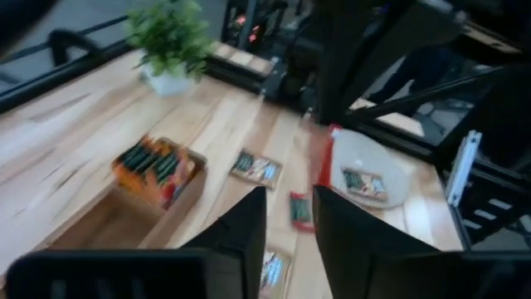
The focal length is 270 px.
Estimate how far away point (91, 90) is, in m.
0.464
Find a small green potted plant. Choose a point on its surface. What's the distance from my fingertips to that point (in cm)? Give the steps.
Where the fingertips would meet: pixel (292, 199), depth ≈ 11.0 cm
Small green potted plant: pixel (167, 27), depth ≈ 44.2 cm
Ahead = object depth − fingertip depth = 44.2 − 11.0 = 33.2 cm
Right of the fingertips ≈ -17.6 cm
Down from the fingertips ≈ -22.5 cm
Total distance = √(ahead² + right² + down²) = √(33.2² + (-17.6)² + (-22.5)²) = 43.8 cm
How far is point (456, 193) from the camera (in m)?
0.520
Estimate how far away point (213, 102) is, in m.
0.539
